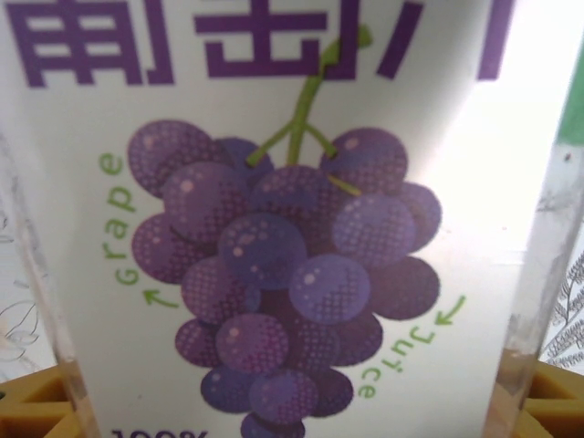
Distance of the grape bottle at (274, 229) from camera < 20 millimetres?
No.
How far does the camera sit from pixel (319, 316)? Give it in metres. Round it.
0.05 metres.
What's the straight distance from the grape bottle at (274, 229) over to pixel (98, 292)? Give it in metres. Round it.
0.03 metres.
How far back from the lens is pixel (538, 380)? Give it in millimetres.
64 millimetres.
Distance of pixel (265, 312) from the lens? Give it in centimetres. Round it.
5 centimetres.
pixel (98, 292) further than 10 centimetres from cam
No.
